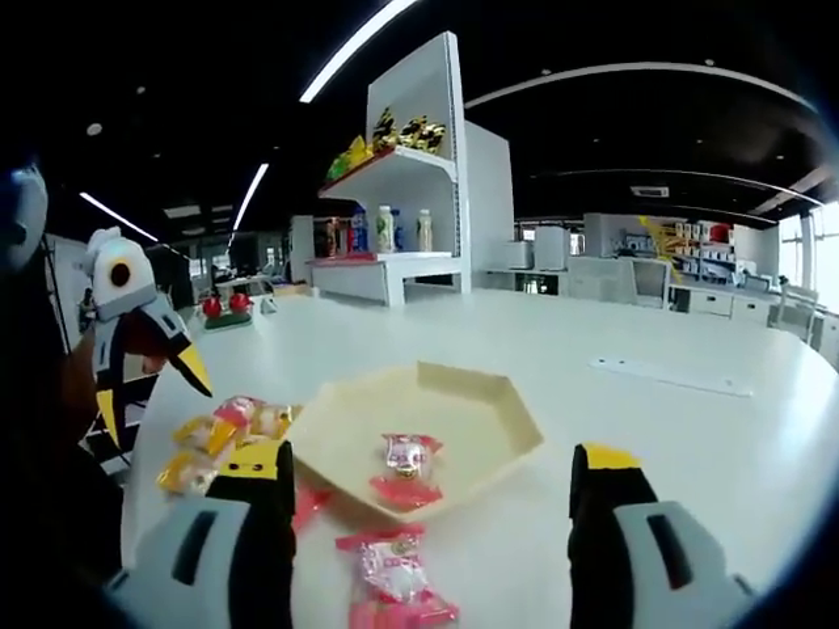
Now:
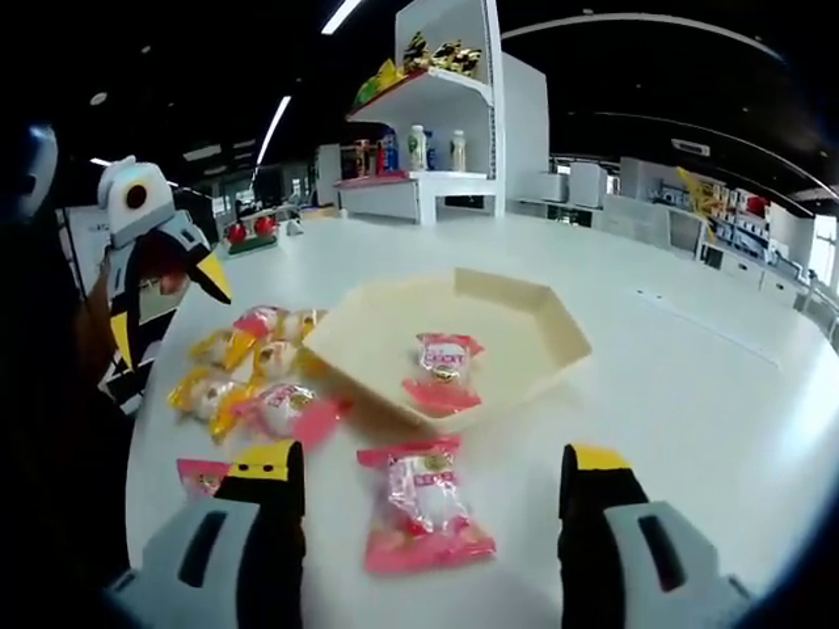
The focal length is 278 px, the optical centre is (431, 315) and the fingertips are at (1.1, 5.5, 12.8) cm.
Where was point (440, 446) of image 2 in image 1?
[405, 533]
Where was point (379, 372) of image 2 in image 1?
[350, 470]
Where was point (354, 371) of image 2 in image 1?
[327, 471]
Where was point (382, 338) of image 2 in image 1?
[352, 435]
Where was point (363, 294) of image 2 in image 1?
[335, 391]
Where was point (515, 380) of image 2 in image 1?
[475, 472]
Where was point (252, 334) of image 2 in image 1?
[232, 424]
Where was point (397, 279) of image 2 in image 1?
[364, 375]
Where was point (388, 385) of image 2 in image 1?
[358, 484]
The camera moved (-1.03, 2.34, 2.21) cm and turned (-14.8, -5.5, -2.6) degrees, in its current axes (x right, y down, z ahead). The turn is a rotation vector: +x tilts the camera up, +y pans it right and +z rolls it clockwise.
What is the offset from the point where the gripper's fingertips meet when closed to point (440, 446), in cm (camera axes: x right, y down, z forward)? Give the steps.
Match in image 1: (405, 533)
Lens distortion: too large to triangulate
Depth ≈ 12.2 cm
Right of the camera ≈ 0.4 cm
Down from the camera ≈ 6.3 cm
Offset = (right, down, depth) − fingertips = (0.4, 6.3, 12.2) − (1.1, 5.5, 12.8) = (-0.7, 0.8, -0.6) cm
Would the fingertips close on that exact spot? yes
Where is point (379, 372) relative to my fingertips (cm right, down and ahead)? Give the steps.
Match in image 1: (350, 470)
Lens distortion: too large to triangulate
Depth ≈ 18.9 cm
Right of the camera = (x − centre x) × depth / focal length = (379 − 431) × 18.9 / 278 = -3.5 cm
Down from the camera = (y − centre y) × depth / focal length = (372 − 315) × 18.9 / 278 = 3.9 cm
Offset = (right, down, depth) − fingertips = (-3.5, 3.9, 18.9) − (1.1, 5.5, 12.8) = (-4.6, -1.6, 6.1) cm
Would the fingertips close on that exact spot? no
